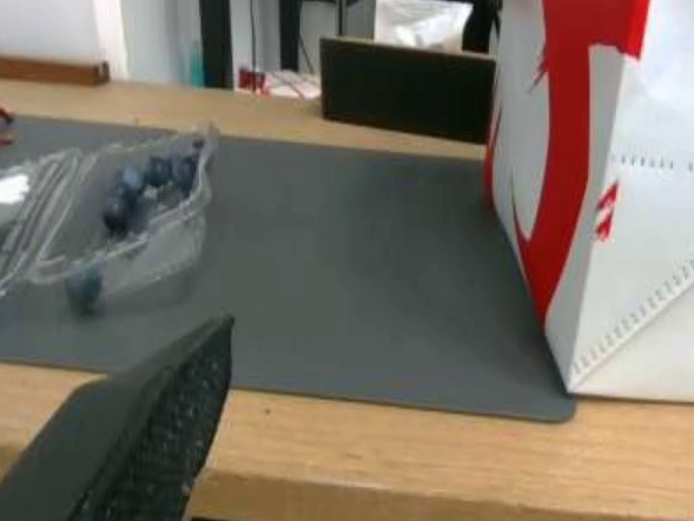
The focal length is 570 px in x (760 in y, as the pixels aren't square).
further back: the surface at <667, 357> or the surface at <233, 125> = The surface at <233, 125>.
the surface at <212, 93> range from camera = 85.5 centimetres.
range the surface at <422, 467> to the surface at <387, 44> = 54.0 centimetres.
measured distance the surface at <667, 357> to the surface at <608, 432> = 4.5 centimetres.
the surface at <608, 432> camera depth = 26.8 centimetres.
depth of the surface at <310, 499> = 24.8 centimetres.
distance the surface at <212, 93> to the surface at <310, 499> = 68.0 centimetres.
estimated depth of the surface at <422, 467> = 25.1 centimetres.
